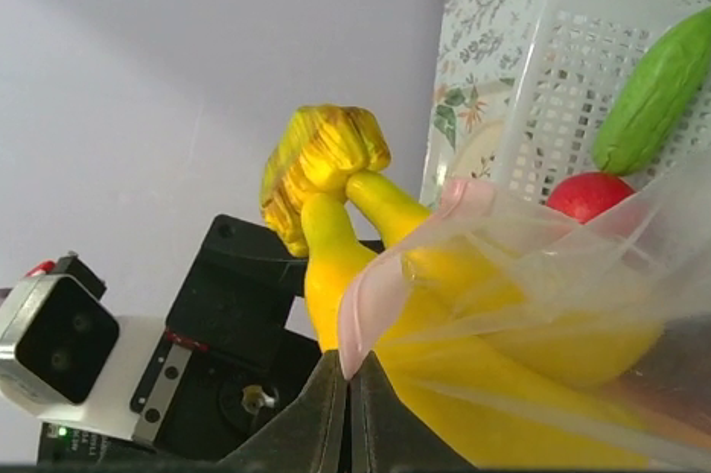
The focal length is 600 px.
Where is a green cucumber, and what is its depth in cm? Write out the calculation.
Location: (669, 75)
Edge pixels: (633, 73), (685, 105)
Span in pixels = √((685 - 633)² + (105 - 73)²) = 61 px
Real span ≈ 4.3 cm
Depth = focal length × real span / span in pixels = 600 × 4.3 / 61 = 42.3 cm
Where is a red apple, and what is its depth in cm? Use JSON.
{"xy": [585, 193], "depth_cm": 44.4}
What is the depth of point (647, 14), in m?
0.460
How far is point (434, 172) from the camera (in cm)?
83.2
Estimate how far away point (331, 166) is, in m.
0.210
